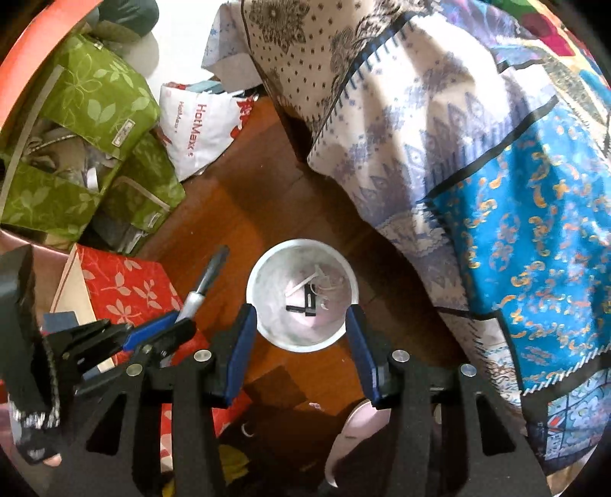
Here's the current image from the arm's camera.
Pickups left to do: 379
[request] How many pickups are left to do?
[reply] 379 pickups
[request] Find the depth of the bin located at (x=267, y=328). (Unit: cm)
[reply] 39.1 cm
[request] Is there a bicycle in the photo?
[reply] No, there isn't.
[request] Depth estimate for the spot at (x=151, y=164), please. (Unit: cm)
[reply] 54.0 cm
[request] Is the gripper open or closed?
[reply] The gripper is open.
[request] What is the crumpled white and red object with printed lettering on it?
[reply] It is a plastic bag or package.
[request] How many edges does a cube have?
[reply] A cube has 12 edges.
